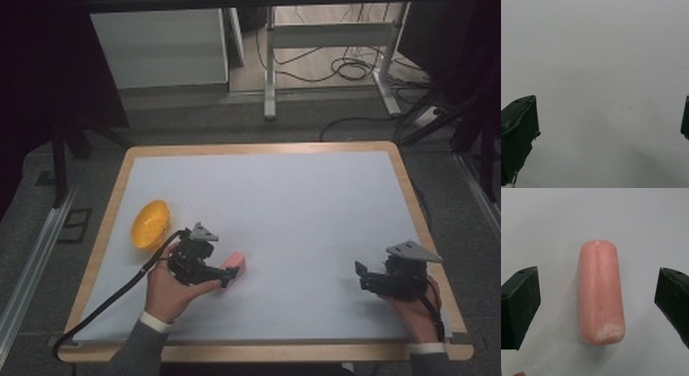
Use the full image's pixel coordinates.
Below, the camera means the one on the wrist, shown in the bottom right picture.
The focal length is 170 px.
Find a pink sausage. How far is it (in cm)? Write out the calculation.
Location: (600, 297)
Opposite edges: (599, 240), (602, 344)
Size in the image = √((602 − 599)² + (344 − 240)²) = 104 px
Actual size ≈ 7.5 cm
Depth = focal length × actual size / size in the image = 170 × 7.5 / 104 = 12.3 cm
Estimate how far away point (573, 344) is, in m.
0.152
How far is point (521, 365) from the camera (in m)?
0.142
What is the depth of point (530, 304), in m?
0.092
